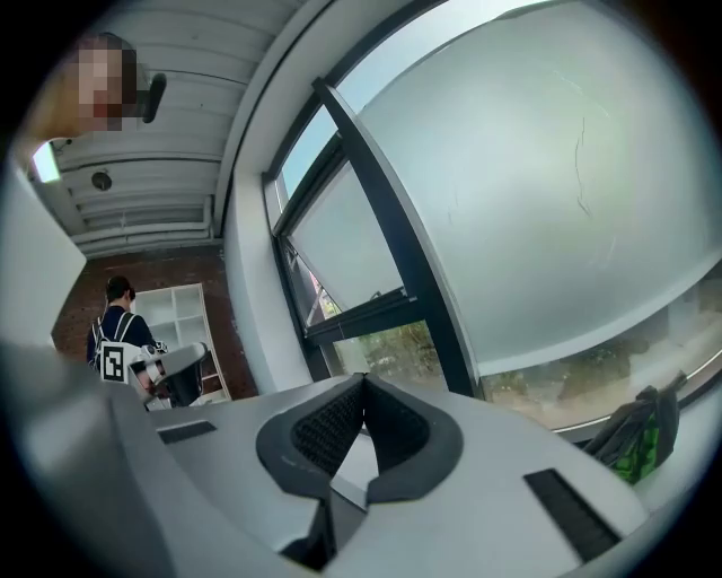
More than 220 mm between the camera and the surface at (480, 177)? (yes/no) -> Yes.
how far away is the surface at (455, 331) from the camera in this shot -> The depth is 440 mm.
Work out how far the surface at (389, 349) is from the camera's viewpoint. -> Roughly 778 mm from the viewpoint.
